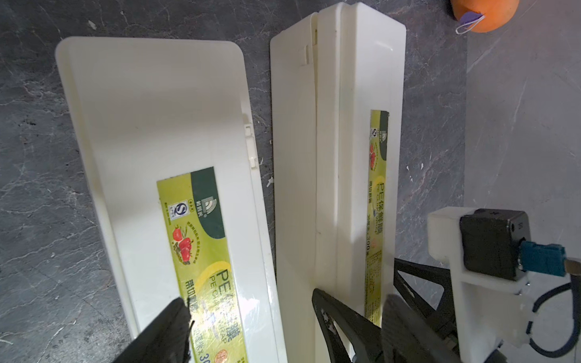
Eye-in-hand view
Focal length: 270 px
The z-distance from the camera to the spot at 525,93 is 53.6 cm.
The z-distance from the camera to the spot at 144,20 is 18.9 cm.
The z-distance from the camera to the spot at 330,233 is 22.1 cm.
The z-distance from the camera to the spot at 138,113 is 11.8 cm.
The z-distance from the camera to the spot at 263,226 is 18.1 cm.
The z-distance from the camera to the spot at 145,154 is 12.2 cm.
